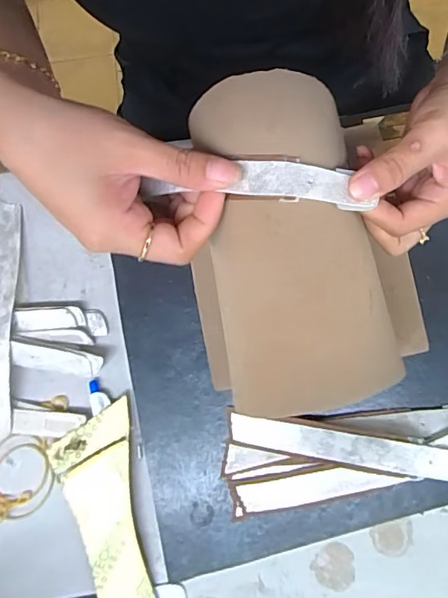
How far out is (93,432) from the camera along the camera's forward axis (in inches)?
15.63

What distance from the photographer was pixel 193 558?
37.4 centimetres

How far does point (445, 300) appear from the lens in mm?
340

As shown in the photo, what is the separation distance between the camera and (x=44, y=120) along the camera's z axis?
21.8 centimetres

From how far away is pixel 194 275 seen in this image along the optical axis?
1.182ft

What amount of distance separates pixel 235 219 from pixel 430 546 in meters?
0.29

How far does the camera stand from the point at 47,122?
21.8 centimetres

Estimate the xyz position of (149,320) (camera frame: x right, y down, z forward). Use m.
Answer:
(-0.051, 0.007, 0.379)

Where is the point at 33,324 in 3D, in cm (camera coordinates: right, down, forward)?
(-14.1, 0.8, 40.5)

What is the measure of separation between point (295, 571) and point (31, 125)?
351mm

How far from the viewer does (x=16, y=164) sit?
229mm

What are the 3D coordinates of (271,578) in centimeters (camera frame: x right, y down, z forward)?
(4.3, 19.2, 38.7)

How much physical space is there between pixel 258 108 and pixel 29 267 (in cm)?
25.8

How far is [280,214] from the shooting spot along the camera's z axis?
0.23 m

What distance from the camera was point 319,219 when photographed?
0.23 metres

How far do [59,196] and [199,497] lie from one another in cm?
24.4
